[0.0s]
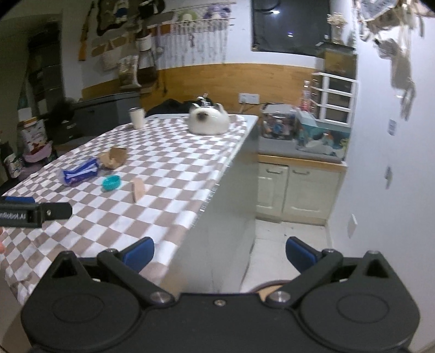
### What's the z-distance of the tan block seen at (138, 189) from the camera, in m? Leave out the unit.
0.42

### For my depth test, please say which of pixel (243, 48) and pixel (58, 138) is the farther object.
pixel (58, 138)

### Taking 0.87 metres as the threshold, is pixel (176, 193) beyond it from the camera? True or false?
false

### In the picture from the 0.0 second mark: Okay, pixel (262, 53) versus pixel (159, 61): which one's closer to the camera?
pixel (262, 53)

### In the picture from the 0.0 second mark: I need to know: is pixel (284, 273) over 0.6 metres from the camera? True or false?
true

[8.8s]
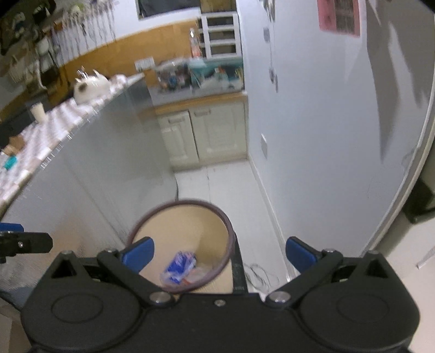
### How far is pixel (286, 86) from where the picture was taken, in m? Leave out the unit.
0.59

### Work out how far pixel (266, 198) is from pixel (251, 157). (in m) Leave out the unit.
0.35

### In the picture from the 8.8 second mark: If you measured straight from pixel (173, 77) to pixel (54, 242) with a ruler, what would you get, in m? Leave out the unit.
1.28

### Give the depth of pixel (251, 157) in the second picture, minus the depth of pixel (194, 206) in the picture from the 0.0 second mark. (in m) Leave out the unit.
0.98

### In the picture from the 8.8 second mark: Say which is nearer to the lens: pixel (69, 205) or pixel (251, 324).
pixel (251, 324)

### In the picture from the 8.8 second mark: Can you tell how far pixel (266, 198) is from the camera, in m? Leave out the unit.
1.09

